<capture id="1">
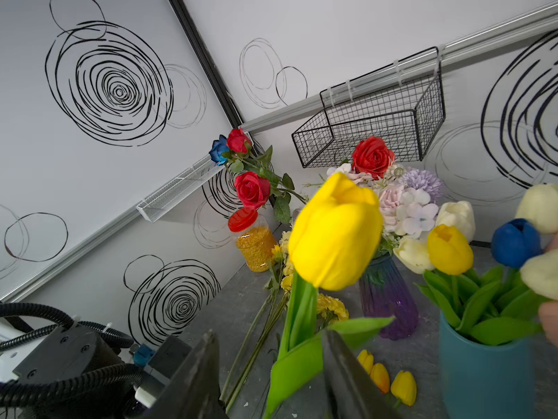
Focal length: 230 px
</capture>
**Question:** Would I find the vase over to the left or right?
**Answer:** right

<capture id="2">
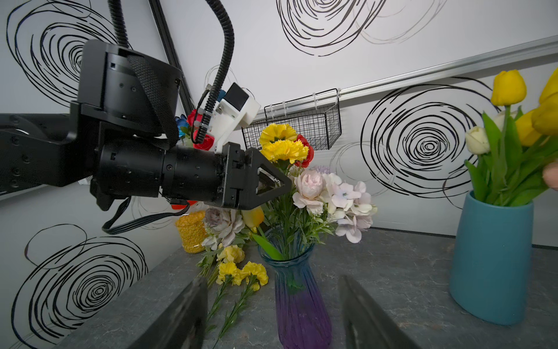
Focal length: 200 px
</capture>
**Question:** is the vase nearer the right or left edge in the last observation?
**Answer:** right

